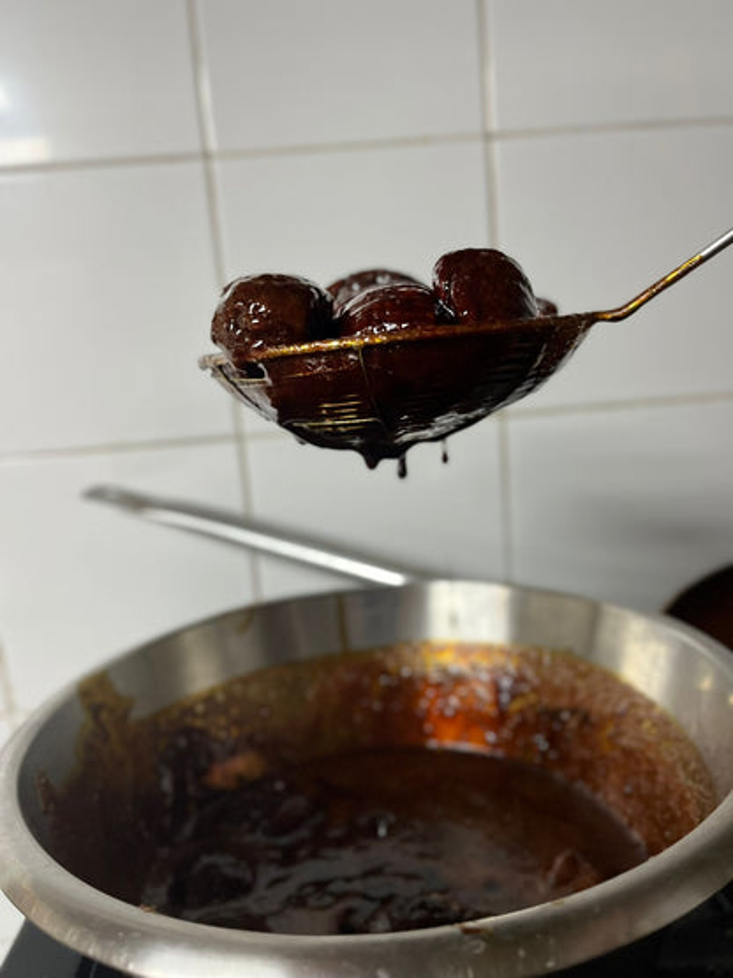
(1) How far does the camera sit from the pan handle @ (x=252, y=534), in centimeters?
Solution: 66.1 centimeters
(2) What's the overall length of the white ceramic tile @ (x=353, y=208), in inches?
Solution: 5.1 inches
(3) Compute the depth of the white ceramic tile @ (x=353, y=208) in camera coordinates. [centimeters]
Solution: 64.9 centimeters
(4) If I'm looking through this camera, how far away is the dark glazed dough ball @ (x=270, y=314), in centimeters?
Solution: 45.0 centimeters
